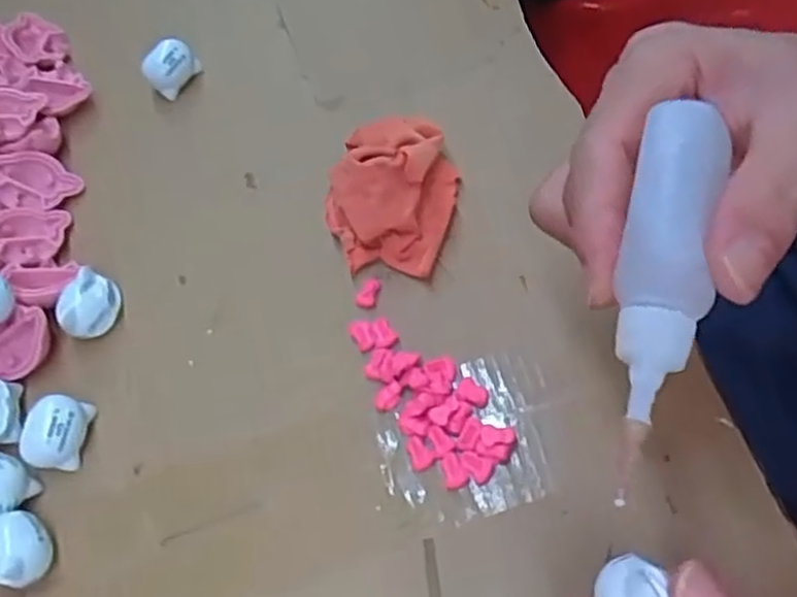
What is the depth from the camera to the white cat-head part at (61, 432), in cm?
27.8
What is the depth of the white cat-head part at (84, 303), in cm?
30.1
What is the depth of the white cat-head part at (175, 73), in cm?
36.2
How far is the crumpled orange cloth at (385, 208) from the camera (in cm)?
30.5
